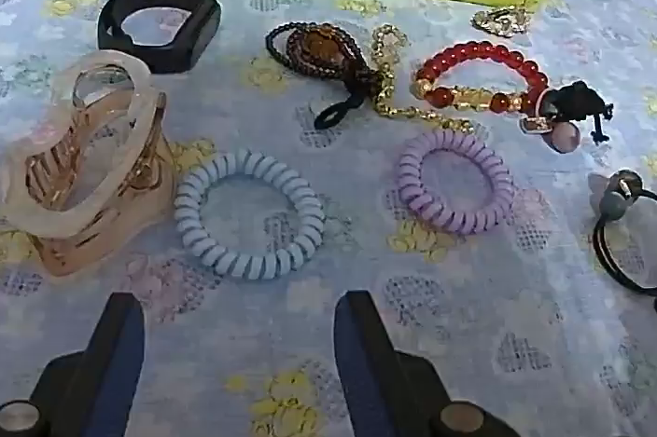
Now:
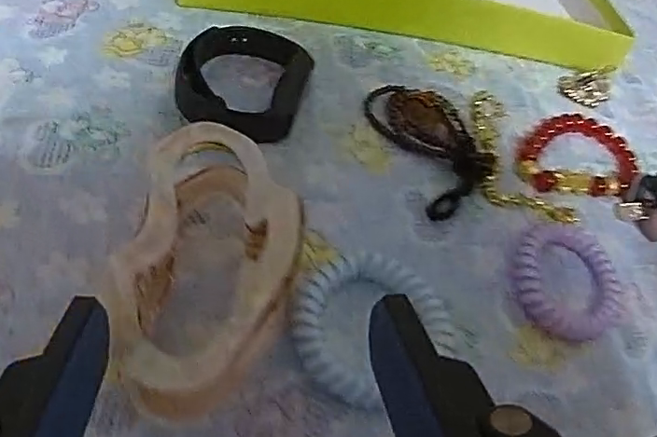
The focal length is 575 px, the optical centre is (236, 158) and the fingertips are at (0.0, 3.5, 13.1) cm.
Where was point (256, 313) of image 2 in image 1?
[117, 182]
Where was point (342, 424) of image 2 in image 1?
[214, 292]
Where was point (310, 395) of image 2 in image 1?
[188, 267]
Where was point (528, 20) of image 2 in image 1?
out of view
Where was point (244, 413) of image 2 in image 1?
[127, 279]
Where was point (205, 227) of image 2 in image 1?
[112, 138]
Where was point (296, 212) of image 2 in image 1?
[155, 103]
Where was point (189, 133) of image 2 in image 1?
[92, 58]
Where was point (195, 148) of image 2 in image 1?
[94, 67]
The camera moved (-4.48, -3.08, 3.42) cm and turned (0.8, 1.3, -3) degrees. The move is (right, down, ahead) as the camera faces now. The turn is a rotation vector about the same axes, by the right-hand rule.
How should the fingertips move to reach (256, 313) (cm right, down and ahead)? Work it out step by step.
In image 1: (117, 182)
Lens distortion: small
Without the rotation = (117, 182) rotated by (-0.8, -1.3, 3) degrees = (102, 184)
Disparity in x = 102 - 256 = -154 px
Pixels from centre = 102 - 236 = -134 px
Depth = (focal length * move right - pixels from centre * move ahead) / disparity = (575 * (-4.48) - (-134) * 3.42) / (-154) = (-2576 - (-458.28)) / (-154) = -2117.72 / (-154) = 13.8 cm
Right of the camera = (x - centre x) * depth / focal length = (256 - 236) * 13.8 / 575 = 0.5 cm
Down from the camera = (y - centre y) * depth / focal length = (313 - 158) * 13.8 / 575 = 3.7 cm
From the fingertips = (right, down, depth) - fingertips = (0.5, 3.7, 13.8) - (0.0, 3.5, 13.1) = (0.5, 0.2, 0.7) cm
Between the fingers? maybe
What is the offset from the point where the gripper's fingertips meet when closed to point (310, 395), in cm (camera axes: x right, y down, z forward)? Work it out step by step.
In image 1: (188, 267)
Lens distortion: significant, but it mostly cancels in the depth
Without the rotation = (188, 267) rotated by (-0.8, -1.3, 3) degrees = (169, 273)
Disparity in x = 169 - 310 = -141 px
Pixels from centre = 169 - 236 = -67 px
Depth = (focal length * move right - pixels from centre * move ahead) / disparity = (575 * (-4.48) - (-67) * 3.42) / (-141) = (-2576 - (-229.14)) / (-141) = -2346.86 / (-141) = 16.6 cm
Right of the camera: about 2.3 cm
Down from the camera: about 7.4 cm
From the fingertips = (right, down, depth) - fingertips = (2.3, 7.4, 16.6) - (0.0, 3.5, 13.1) = (2.3, 3.9, 3.5) cm
Between the fingers? no
